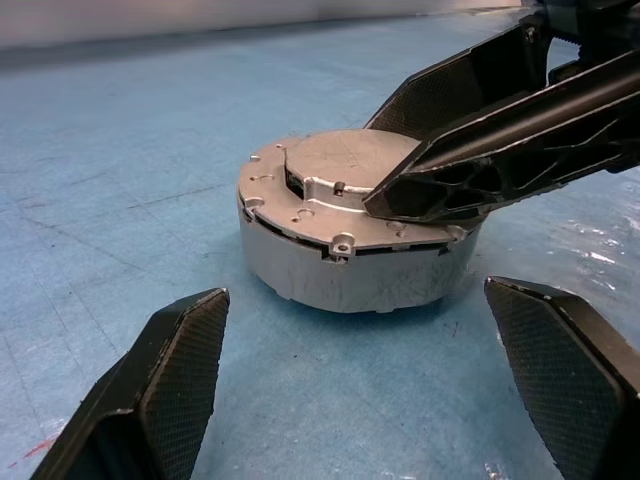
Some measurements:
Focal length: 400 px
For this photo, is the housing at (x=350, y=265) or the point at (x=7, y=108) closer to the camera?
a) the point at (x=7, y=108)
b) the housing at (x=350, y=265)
b
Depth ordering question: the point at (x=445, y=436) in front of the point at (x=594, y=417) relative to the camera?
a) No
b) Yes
a
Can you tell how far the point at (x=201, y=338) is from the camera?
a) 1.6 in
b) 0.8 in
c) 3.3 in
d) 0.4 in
c
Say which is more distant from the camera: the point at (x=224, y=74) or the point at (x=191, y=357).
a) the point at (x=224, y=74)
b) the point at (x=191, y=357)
a
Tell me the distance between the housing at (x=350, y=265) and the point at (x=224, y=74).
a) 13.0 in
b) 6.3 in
a
